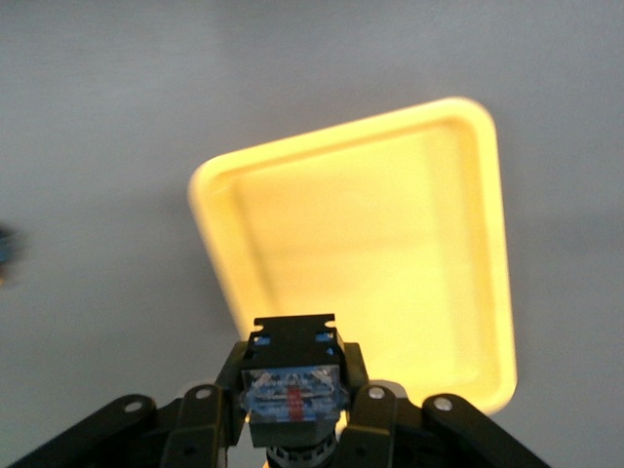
Camera-wise, the surface at [324, 315] or the surface at [57, 387], which is closer?
1. the surface at [57, 387] 2. the surface at [324, 315]
2. the surface at [324, 315]
For this image, determine the depth of the surface at [137, 119].
1. 356 millimetres 2. 238 millimetres
1. 356 millimetres
please estimate depth for the surface at [325, 423]
1. 131 millimetres 2. 83 millimetres 3. 207 millimetres
1. 131 millimetres
